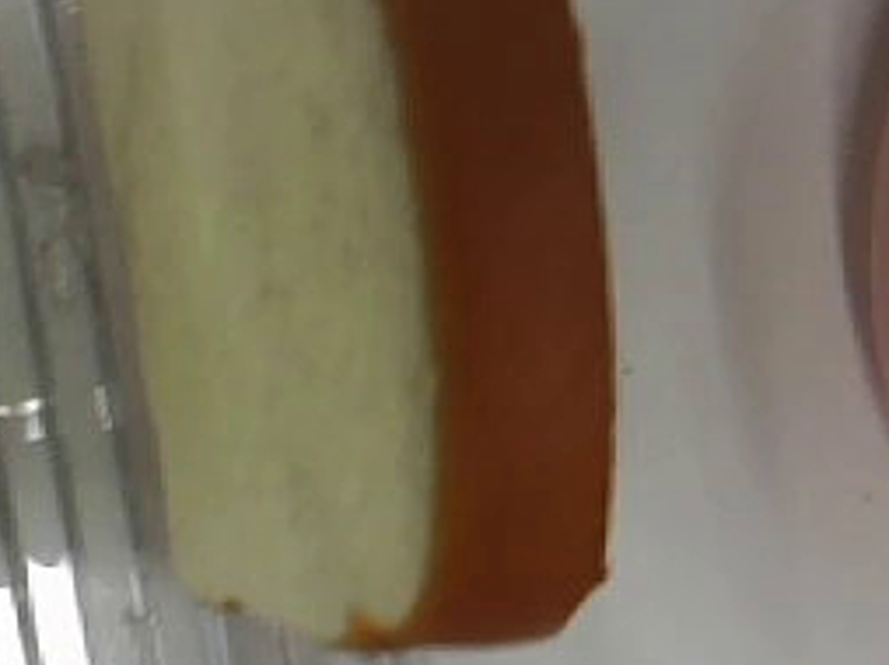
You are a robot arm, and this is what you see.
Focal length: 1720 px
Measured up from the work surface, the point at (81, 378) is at 0 centimeters.
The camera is 30 centimeters above the work surface.
